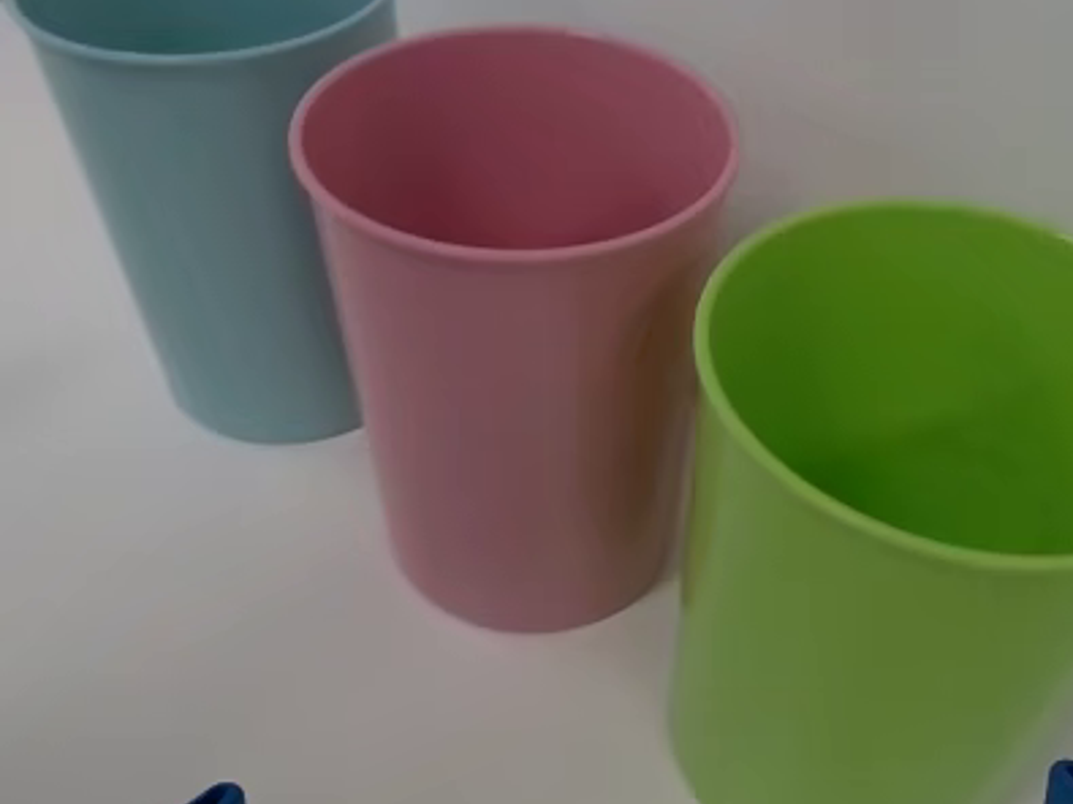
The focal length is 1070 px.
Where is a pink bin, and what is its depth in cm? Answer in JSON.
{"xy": [517, 332], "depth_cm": 37.7}
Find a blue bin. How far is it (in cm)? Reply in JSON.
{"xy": [221, 169], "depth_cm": 45.6}
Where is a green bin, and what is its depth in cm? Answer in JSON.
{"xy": [924, 550], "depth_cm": 26.7}
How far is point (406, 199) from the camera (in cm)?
47.2
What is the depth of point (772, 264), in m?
0.367
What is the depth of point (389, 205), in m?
0.463
